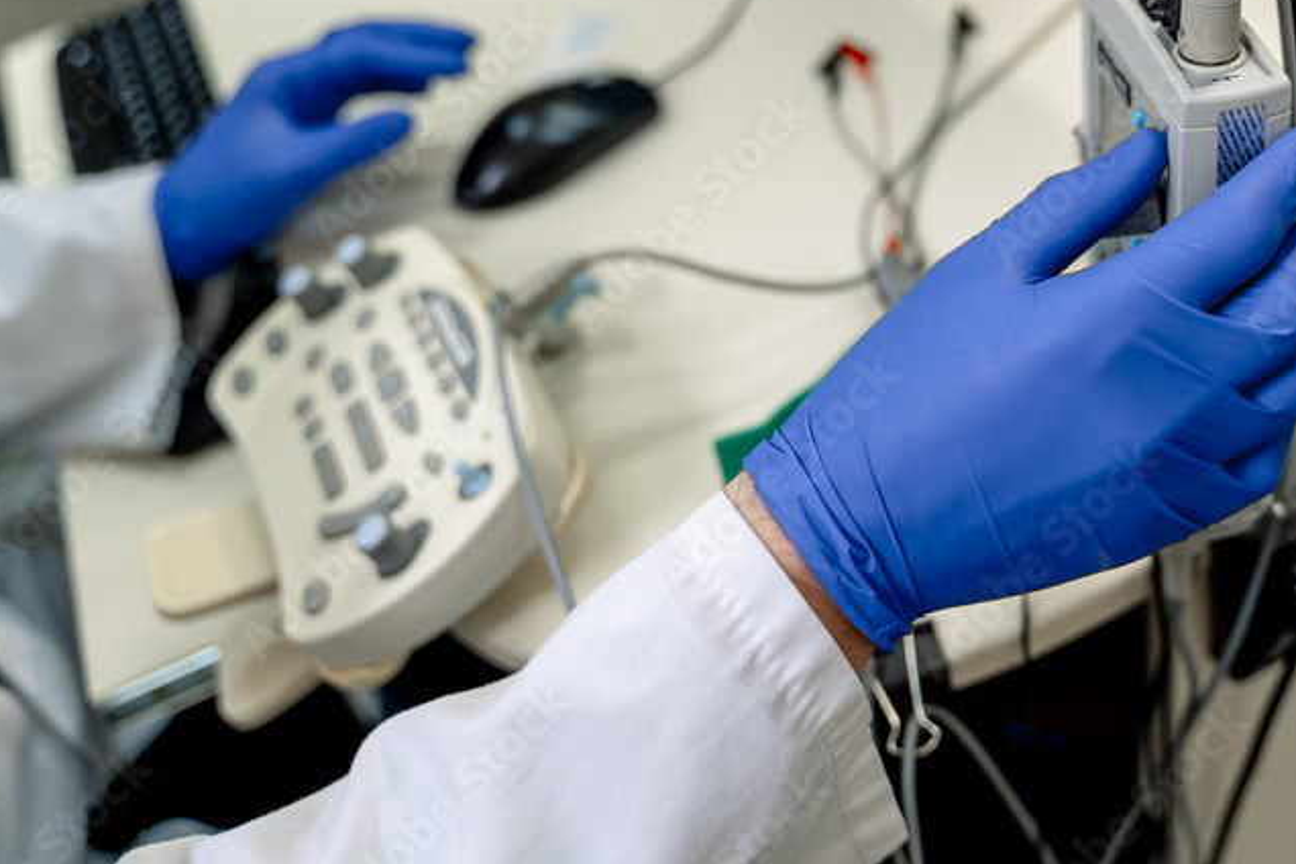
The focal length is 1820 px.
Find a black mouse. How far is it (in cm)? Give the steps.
Pixel: (551, 137)
Edge pixels: (455, 190), (649, 86)
Apparent size = √((649 - 455)² + (190 - 86)²) = 220 px
True size ≈ 9.2 cm
Distance = focal length · true size / apparent size = 1820 · 9.2 / 220 = 76.1 cm
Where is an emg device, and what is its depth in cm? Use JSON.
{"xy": [1205, 82], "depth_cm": 50.1}
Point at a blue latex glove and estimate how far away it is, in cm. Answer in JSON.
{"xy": [1066, 392], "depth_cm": 50.7}
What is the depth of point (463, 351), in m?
0.620
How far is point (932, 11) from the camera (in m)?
0.840
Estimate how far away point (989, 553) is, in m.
0.514
